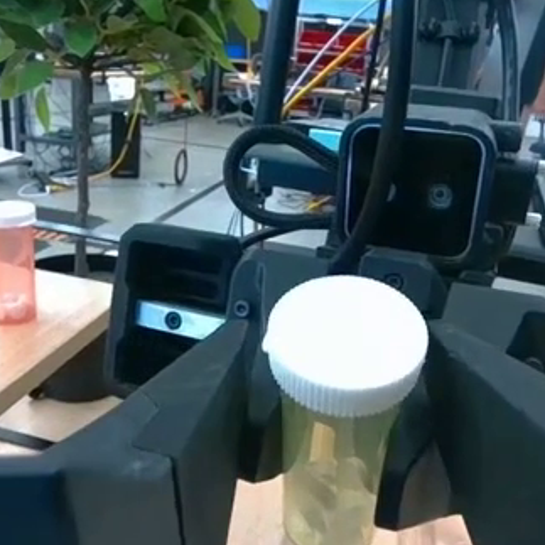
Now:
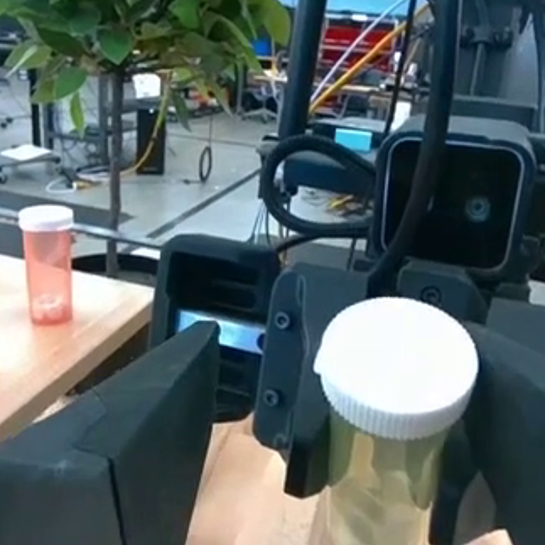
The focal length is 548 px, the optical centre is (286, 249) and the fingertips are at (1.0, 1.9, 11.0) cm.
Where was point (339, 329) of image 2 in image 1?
[289, 304]
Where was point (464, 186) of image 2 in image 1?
[426, 173]
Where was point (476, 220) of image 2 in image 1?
[439, 207]
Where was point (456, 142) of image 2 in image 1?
[416, 128]
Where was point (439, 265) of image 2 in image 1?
[401, 252]
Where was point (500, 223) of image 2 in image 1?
[462, 211]
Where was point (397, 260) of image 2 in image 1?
[359, 248]
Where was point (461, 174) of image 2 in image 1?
[423, 161]
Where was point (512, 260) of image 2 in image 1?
[475, 248]
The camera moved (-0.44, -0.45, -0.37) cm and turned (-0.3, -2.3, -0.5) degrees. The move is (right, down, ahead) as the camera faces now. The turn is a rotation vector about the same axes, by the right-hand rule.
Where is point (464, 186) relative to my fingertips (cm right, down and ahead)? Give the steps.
In image 1: (426, 173)
Lens distortion: small
Corrected for the turn = (426, 173) rotated by (0.3, 2.3, 0.5) degrees = (450, 171)
Disparity in y = 171 - 186 = -15 px
Pixels from centre = 171 - 249 = -78 px
Depth = (focal length × move down - pixels from centre × move ahead) / disparity = (548 × (-0.45) - (-78) × (-0.37)) / (-15) = (-246.6 - 28.86) / (-15) = -275.46 / (-15) = 18.4 cm
Right of the camera = (x - centre x) × depth / focal length = (464 - 286) × 18.4 / 548 = 6.0 cm
Down from the camera = (y - centre y) × depth / focal length = (186 - 249) × 18.4 / 548 = -2.1 cm
Offset = (right, down, depth) - fingertips = (6.0, -2.1, 18.4) - (1.0, 1.9, 11.0) = (5.0, -4.0, 7.4) cm
Between the fingers? no
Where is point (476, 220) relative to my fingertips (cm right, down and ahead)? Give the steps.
In image 1: (439, 207)
Lens distortion: small
Corrected for the turn = (439, 207) rotated by (0.3, 2.3, 0.5) degrees = (463, 205)
Disparity in y = 205 - 220 = -15 px
Pixels from centre = 205 - 249 = -44 px
Depth = (focal length × move down - pixels from centre × move ahead) / disparity = (548 × (-0.45) - (-44) × (-0.37)) / (-15) = (-246.6 - 16.28) / (-15) = -262.88 / (-15) = 17.5 cm
Right of the camera = (x - centre x) × depth / focal length = (476 - 286) × 17.5 / 548 = 6.1 cm
Down from the camera = (y - centre y) × depth / focal length = (220 - 249) × 17.5 / 548 = -0.9 cm
Offset = (right, down, depth) - fingertips = (6.1, -0.9, 17.5) - (1.0, 1.9, 11.0) = (5.1, -2.8, 6.5) cm
Between the fingers? no
